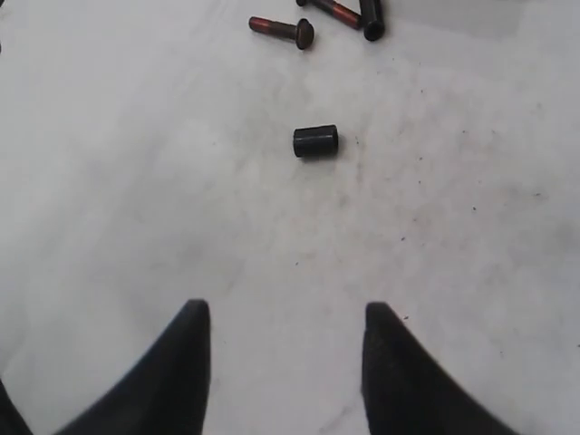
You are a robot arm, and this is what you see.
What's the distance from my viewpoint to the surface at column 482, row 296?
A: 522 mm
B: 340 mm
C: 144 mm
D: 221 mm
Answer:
D
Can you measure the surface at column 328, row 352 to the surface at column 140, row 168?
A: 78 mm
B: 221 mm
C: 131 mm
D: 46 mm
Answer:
B
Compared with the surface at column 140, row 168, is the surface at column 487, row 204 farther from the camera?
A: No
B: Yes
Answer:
A
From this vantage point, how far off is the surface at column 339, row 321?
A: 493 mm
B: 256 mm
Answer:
B
